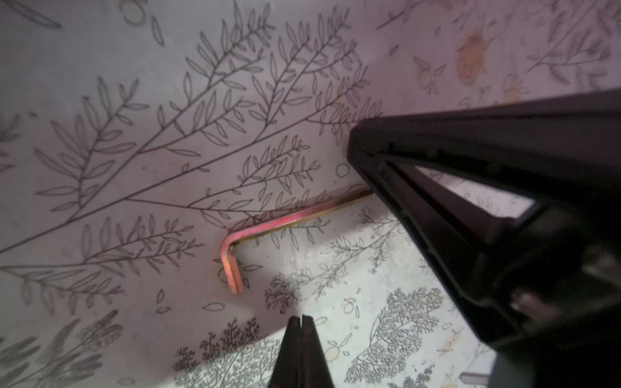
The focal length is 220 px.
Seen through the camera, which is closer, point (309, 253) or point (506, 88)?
point (309, 253)

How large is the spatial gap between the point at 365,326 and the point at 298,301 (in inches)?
1.83

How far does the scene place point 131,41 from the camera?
6.3cm

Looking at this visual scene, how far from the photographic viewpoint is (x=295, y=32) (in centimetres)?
7.7

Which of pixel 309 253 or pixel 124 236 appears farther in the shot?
pixel 309 253

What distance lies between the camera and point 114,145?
0.067 metres

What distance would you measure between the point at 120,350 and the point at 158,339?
0.040ft

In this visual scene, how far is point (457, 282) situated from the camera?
0.231 feet

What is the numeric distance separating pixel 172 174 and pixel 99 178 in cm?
2.0

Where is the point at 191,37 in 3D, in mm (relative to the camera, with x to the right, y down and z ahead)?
(-34, -48, 67)

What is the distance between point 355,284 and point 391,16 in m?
0.112

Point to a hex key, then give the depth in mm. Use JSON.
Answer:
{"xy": [285, 222], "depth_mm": 91}

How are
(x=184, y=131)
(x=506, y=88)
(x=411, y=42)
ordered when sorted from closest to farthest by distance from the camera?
(x=184, y=131), (x=411, y=42), (x=506, y=88)

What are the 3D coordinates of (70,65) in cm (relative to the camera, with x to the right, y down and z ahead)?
(-6.3, -3.6, 6.0)

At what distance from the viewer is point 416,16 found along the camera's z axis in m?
0.091

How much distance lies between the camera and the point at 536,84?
125 millimetres

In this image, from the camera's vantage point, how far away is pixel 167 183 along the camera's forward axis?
0.241 ft

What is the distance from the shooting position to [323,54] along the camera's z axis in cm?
8.1
